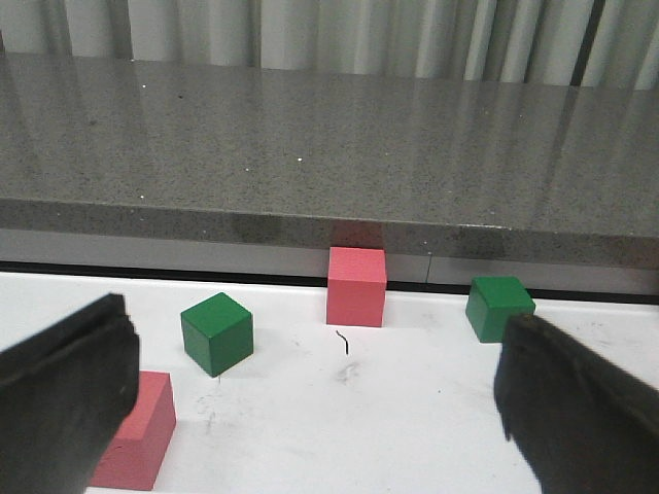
<question>the camera and the spot at pixel (263, 297) less than 90 cm apart?</question>
<answer>Yes</answer>
<question>the camera and the spot at pixel (475, 23) less than 240 cm apart?</question>
<answer>Yes</answer>
<question>the camera and the spot at pixel (386, 57) less than 70 cm apart?</question>
<answer>No</answer>
<question>the camera and the spot at pixel (366, 285) less than 30 cm apart?</question>
<answer>No</answer>
